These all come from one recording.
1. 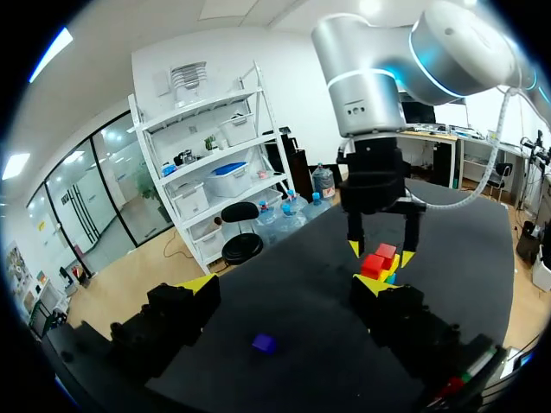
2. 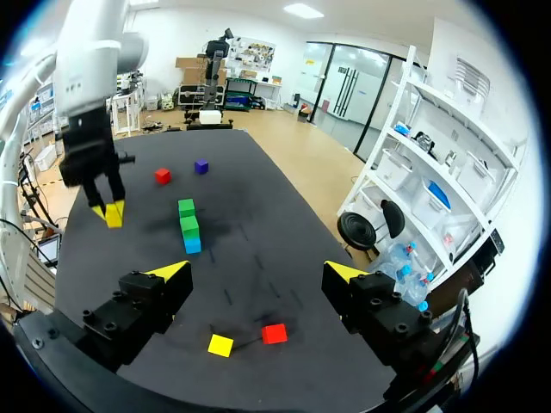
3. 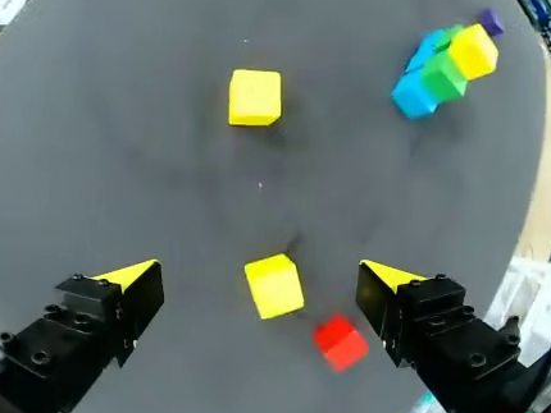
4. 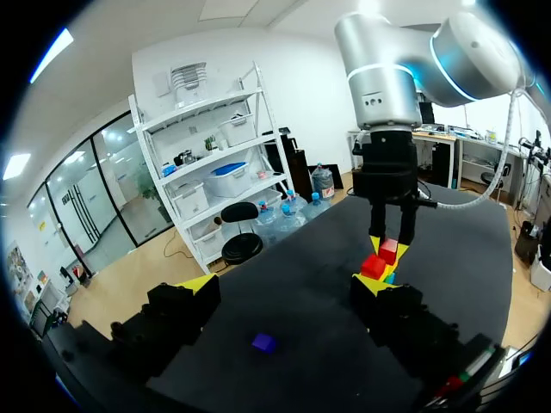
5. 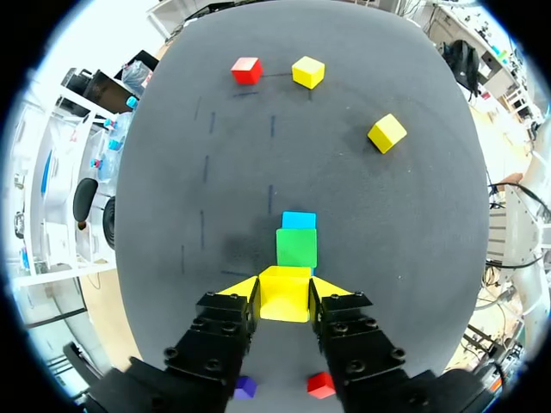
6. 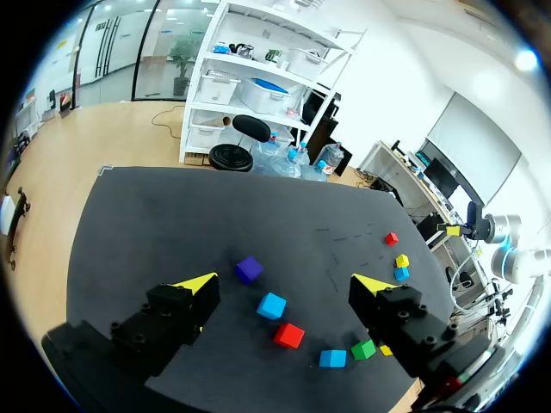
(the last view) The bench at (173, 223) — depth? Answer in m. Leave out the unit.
0.28
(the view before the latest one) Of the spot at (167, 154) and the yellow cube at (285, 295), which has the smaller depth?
yellow cube at (285, 295)
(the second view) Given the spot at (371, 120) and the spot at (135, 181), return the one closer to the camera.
spot at (135, 181)
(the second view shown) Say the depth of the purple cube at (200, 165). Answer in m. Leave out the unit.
0.50
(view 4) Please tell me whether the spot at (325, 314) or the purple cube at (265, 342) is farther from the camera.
spot at (325, 314)
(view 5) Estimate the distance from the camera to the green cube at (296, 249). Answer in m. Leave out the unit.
0.13
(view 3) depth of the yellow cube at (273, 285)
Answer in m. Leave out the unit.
0.17
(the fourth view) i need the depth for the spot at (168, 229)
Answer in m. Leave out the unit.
2.72
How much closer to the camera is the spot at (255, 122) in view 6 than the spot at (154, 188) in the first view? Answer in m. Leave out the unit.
1.36
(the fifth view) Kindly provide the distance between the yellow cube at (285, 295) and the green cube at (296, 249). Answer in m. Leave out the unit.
0.04
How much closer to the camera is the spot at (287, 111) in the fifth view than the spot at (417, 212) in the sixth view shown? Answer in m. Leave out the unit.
2.30
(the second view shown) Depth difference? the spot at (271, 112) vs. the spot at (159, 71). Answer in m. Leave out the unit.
1.48
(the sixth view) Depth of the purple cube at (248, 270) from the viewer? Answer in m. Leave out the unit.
0.25
